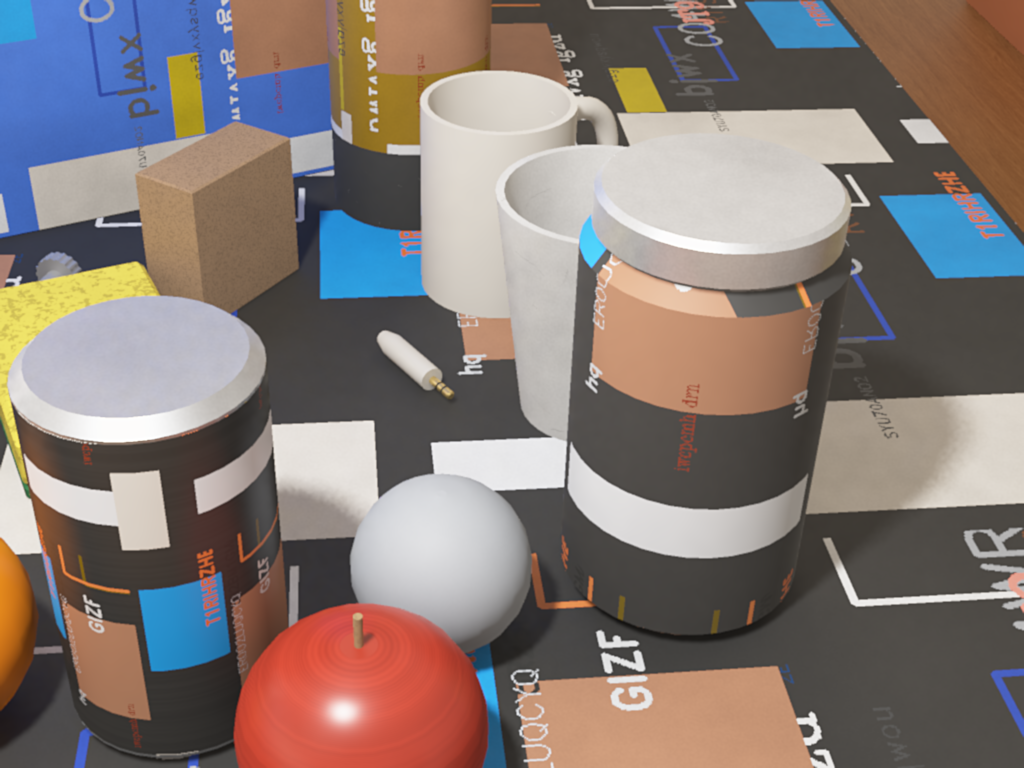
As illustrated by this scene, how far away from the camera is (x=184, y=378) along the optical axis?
0.366 m

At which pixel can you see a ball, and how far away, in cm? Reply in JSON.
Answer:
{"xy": [445, 556], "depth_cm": 42.2}

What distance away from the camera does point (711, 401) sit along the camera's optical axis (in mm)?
407

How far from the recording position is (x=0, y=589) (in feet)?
1.320

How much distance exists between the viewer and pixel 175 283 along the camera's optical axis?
605 mm

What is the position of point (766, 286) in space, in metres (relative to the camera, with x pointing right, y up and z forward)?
(0.069, 0.027, 0.391)

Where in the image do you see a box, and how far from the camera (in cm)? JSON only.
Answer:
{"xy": [220, 217], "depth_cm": 59.2}

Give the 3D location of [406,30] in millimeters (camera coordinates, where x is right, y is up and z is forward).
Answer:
(-46, 155, 630)

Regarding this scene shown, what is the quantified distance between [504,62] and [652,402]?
49.3 cm

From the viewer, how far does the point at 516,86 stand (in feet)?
2.064

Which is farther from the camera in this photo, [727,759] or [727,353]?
[727,759]

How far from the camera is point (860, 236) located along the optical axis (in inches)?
27.35

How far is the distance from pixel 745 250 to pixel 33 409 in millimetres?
188

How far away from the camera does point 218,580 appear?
38.5 centimetres

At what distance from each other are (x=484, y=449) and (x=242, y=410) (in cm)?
19.0

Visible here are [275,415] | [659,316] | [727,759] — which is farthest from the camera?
[275,415]

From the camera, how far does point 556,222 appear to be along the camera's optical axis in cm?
56.0

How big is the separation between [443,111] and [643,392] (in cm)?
25.2

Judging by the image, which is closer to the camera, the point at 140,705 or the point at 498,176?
the point at 140,705
